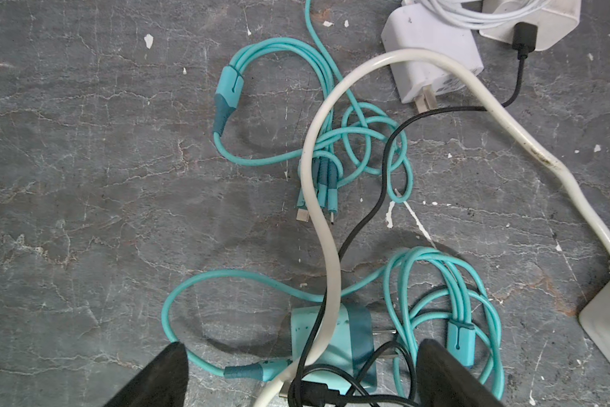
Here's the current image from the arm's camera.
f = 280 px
Q: What left-right shift would put the TCP in line with the white blocky plastic charger adapter at pixel (414, 27)? Tell me briefly.
A: Maybe 72 mm right.
